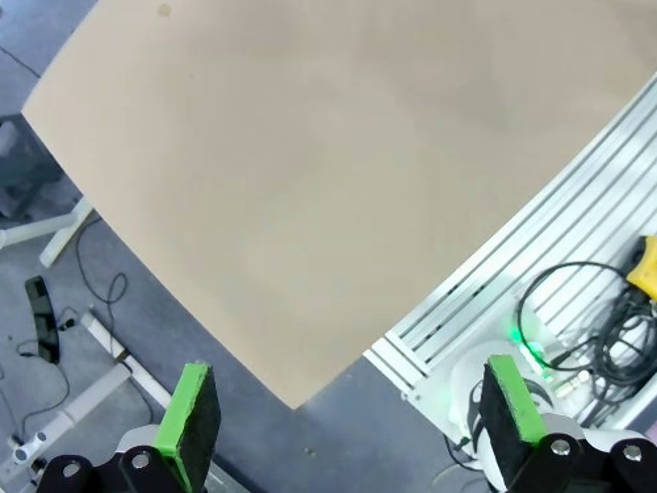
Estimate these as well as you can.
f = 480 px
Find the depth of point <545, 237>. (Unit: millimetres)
approximately 671 millimetres
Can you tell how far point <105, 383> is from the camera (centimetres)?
approximately 147.0 centimetres
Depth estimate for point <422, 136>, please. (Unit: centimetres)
approximately 53.5 centimetres
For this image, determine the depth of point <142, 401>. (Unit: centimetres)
approximately 167.9 centimetres
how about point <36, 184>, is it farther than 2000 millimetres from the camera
nope
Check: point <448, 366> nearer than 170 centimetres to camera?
yep
